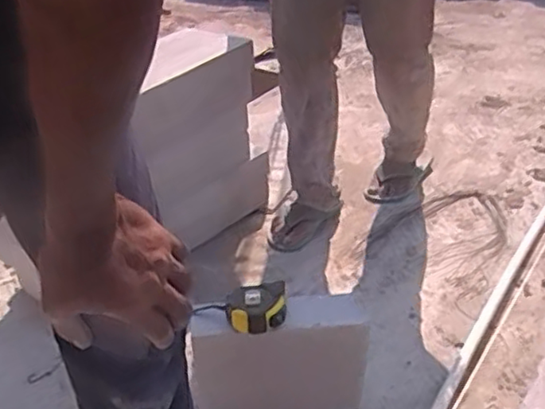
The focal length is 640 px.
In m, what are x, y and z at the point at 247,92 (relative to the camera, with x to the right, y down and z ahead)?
(-0.058, -0.255, 1.448)

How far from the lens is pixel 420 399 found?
42.51 inches

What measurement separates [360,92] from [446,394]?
1.29 m

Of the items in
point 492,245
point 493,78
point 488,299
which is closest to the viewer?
point 488,299

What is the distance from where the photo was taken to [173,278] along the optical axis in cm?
58.7

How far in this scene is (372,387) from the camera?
1.12 m

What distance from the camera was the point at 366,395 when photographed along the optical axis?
3.640 ft

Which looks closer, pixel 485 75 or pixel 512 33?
pixel 485 75

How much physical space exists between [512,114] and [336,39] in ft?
2.89

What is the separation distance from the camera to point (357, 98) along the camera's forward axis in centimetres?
211.3

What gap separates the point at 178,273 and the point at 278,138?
1.29 m

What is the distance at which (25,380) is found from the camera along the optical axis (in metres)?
1.17

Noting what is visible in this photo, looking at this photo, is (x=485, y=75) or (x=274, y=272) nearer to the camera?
(x=274, y=272)

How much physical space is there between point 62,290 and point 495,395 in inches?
31.85

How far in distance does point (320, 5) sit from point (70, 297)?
3.261 ft

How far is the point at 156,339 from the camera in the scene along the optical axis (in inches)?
23.28

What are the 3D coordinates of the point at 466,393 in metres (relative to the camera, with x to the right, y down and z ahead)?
(0.329, 0.320, 1.079)

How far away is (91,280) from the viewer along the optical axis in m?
0.54

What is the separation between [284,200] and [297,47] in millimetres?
401

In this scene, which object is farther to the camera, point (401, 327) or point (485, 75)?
point (485, 75)

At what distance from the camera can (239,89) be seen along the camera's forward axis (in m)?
1.44

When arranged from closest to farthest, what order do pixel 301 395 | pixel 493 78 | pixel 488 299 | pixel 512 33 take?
1. pixel 301 395
2. pixel 488 299
3. pixel 493 78
4. pixel 512 33

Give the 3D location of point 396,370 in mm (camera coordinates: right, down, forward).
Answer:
(222, 296, 1143)
